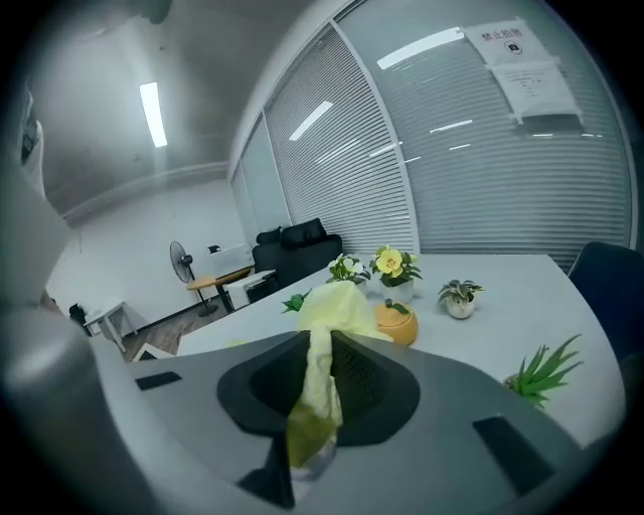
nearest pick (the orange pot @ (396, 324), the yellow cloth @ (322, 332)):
The yellow cloth
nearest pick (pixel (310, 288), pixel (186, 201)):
Pixel (310, 288)
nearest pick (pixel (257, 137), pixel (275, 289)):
Pixel (275, 289)
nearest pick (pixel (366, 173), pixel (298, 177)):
Pixel (366, 173)
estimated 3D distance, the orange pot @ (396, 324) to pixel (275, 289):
108 cm
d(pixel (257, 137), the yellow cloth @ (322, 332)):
227 cm
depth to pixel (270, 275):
115 cm
